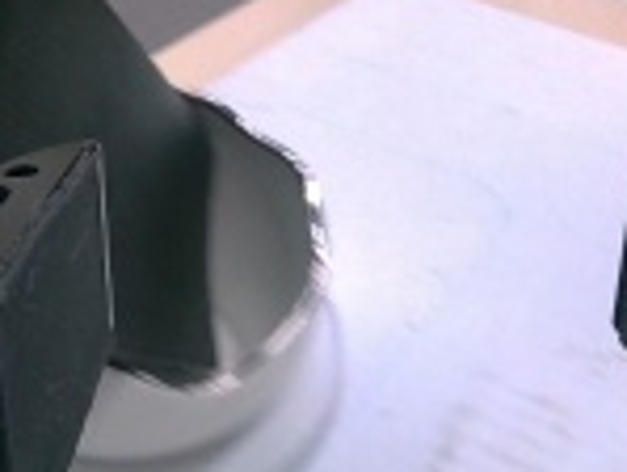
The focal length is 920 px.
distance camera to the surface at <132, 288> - 277 mm
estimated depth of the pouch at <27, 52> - 213 mm
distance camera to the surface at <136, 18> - 1912 mm
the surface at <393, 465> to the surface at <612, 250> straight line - 171 mm
